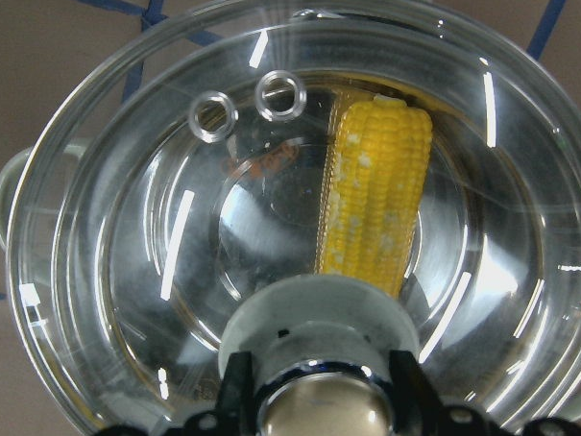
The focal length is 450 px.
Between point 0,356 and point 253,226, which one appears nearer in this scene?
point 253,226

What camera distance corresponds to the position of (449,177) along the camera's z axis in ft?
0.83

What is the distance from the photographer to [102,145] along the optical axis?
0.594 feet

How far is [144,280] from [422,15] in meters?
0.20

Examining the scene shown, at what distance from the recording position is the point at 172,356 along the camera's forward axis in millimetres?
261

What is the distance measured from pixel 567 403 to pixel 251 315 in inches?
6.68

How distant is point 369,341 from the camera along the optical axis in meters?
0.15

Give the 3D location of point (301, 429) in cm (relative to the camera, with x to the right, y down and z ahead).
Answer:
(0.3, 6.2, 13.1)

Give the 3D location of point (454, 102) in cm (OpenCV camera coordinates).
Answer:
(6.6, -4.7, 18.0)

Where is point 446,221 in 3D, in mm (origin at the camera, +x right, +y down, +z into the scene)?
(94, 2, 270)

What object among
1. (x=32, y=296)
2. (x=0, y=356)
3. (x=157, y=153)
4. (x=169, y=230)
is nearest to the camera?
(x=32, y=296)

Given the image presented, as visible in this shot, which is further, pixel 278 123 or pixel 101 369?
pixel 278 123

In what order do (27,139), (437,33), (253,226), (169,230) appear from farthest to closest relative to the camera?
(27,139) > (253,226) > (169,230) > (437,33)

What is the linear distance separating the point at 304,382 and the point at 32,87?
283mm

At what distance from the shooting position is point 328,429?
13.1cm

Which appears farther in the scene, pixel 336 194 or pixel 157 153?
pixel 336 194

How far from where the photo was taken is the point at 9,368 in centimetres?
36.9

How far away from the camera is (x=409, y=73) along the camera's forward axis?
17.2cm

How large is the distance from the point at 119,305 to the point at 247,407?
120 mm

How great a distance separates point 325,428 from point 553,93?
0.15m

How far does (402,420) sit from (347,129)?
0.14m

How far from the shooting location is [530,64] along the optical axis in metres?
0.17

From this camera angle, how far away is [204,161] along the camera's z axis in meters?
0.26
